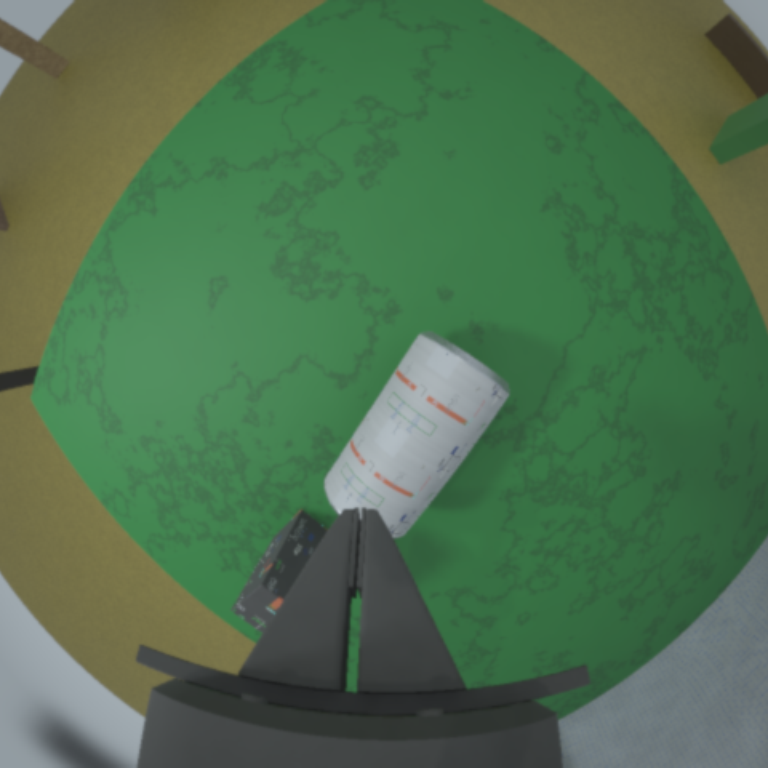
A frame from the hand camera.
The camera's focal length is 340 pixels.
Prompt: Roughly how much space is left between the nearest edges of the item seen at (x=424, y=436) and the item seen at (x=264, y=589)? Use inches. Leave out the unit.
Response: 1.9

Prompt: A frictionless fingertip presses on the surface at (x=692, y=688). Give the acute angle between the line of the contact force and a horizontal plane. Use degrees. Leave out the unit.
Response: 0

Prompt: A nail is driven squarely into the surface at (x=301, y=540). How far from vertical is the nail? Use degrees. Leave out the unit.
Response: 90

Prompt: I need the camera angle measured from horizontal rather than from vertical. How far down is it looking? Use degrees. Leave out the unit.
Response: 80

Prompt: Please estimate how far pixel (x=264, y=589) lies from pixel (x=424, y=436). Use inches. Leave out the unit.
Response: 5.2

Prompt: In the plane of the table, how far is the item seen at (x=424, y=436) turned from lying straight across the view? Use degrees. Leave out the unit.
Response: 57

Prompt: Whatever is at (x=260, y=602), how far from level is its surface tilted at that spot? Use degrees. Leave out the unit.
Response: 1

